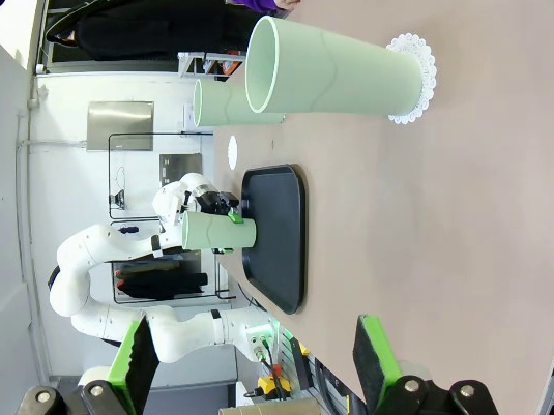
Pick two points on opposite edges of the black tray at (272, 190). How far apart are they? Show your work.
Actual size ~ 26.4 cm
Opposite edges: (273, 167), (273, 302)
Size in pixels = 302 - 167 = 135 px
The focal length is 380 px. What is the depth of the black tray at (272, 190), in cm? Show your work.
Depth = focal length * actual size / size in pixels = 380 * 26.4 / 135 = 74.3 cm
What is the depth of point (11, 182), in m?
3.491
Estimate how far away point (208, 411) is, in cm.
496.4
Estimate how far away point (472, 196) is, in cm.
27.8
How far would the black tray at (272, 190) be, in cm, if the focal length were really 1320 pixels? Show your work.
Depth = focal length * actual size / size in pixels = 1320 * 26.4 / 135 = 258.1 cm
